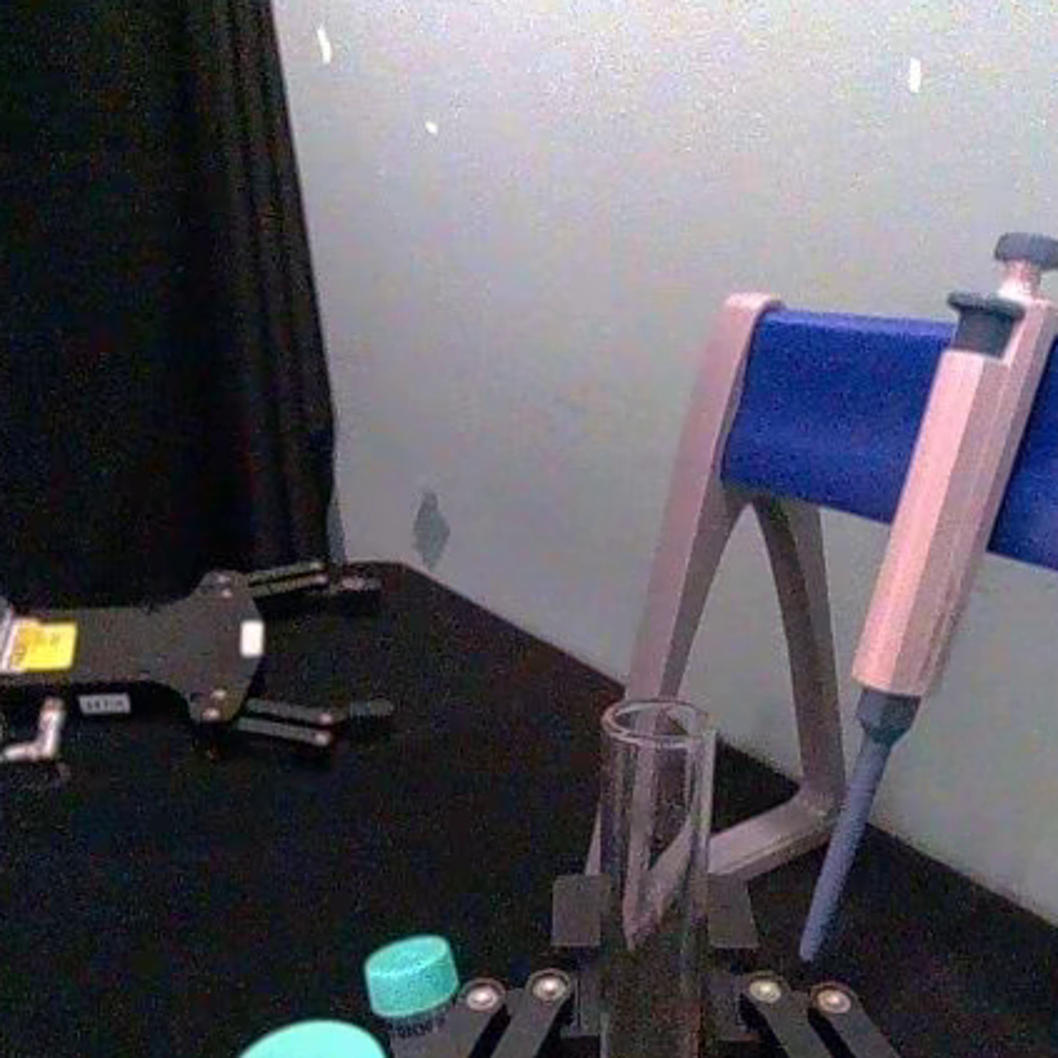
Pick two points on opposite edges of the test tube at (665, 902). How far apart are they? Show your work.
True span: about 1.4 cm
Edges: (607, 900), (704, 904)
Apparent span = sqrt((704 - 607)^2 + (904 - 900)^2) = 97 px
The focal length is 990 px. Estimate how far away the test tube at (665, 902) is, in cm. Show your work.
Depth = focal length * true span / apparent span = 990 * 1.4 / 97 = 14.3 cm
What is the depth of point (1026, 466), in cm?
29.0
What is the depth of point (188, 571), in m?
0.989
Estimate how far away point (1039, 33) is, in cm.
37.6
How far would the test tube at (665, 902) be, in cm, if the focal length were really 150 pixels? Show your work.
Depth = focal length * true span / apparent span = 150 * 1.4 / 97 = 2.2 cm
